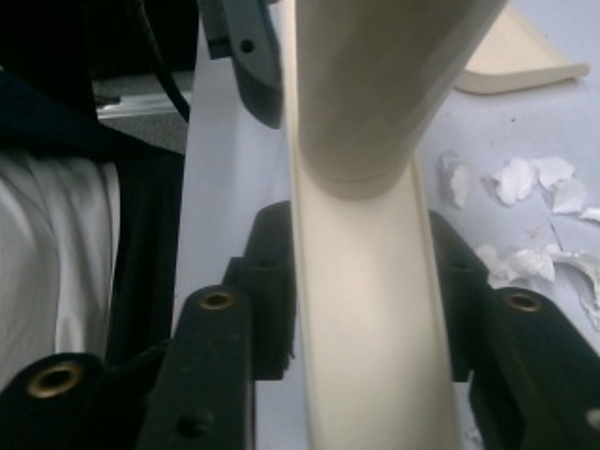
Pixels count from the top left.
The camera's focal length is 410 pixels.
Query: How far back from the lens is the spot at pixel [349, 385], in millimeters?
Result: 71 mm
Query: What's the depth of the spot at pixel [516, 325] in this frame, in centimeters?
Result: 6.4 cm
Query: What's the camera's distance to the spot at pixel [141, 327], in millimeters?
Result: 240 mm
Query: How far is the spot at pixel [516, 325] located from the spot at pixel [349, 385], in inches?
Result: 1.2 in
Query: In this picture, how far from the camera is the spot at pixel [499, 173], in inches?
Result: 9.7 in
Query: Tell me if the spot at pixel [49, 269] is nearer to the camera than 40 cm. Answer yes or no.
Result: Yes
